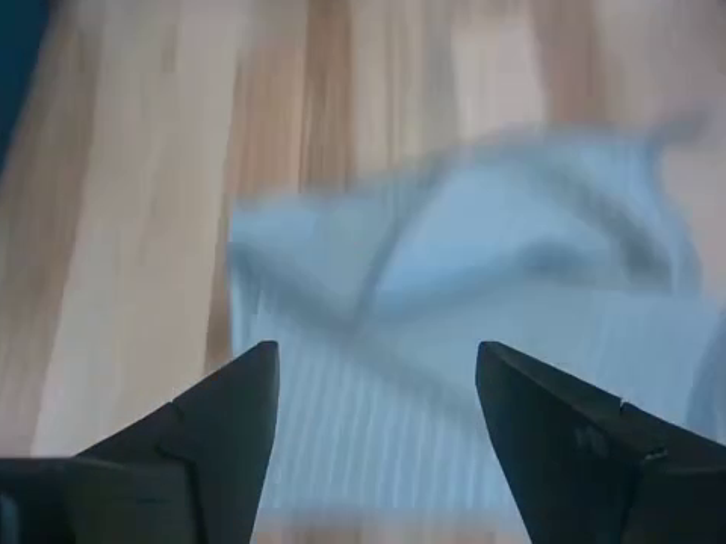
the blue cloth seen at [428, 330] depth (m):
0.229
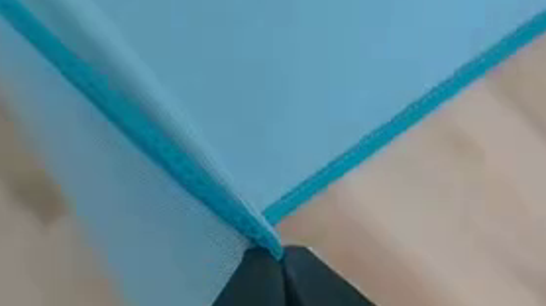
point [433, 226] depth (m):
0.245
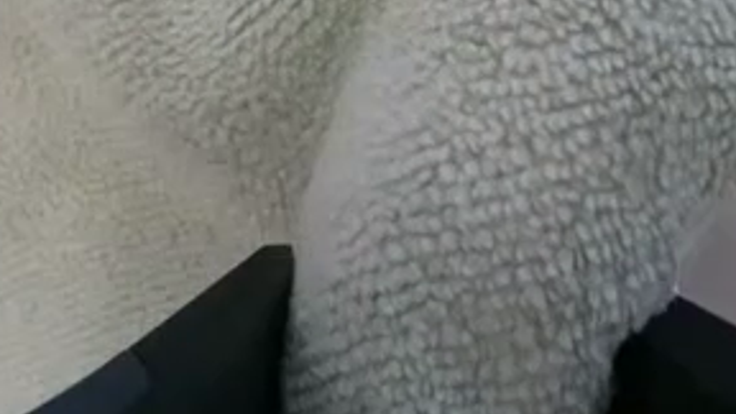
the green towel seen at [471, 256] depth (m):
0.080
